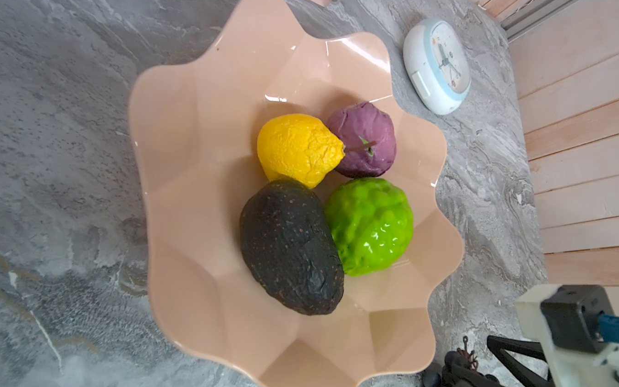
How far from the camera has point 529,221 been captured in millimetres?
502

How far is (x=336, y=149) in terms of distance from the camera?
0.695ft

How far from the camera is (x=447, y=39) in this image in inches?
15.08

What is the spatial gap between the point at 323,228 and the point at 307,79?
0.115 metres

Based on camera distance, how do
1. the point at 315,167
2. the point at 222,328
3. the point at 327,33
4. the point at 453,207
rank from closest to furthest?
the point at 222,328 < the point at 315,167 < the point at 327,33 < the point at 453,207

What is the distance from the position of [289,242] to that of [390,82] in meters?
0.164

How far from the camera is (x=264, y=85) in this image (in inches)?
9.15

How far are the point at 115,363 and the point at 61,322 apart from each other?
0.110ft

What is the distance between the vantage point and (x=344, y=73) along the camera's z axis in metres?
0.257

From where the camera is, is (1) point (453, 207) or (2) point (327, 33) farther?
(1) point (453, 207)

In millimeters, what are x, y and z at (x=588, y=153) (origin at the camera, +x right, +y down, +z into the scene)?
(528, -71, 528)

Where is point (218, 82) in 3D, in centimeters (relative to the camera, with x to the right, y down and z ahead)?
(-5.3, -6.1, 20.1)

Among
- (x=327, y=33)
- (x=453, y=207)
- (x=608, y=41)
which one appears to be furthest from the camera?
(x=608, y=41)

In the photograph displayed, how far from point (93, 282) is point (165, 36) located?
6.13 inches

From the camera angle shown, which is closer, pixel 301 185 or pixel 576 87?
pixel 301 185

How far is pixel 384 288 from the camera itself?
0.834 feet

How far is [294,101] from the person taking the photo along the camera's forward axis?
0.251 meters

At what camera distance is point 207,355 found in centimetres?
14.4

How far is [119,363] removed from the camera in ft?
0.589

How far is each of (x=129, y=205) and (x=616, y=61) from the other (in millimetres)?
746

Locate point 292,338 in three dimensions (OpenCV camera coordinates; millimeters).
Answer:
(-10, 92, 203)

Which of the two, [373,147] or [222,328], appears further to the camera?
[373,147]

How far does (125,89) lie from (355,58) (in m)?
0.159
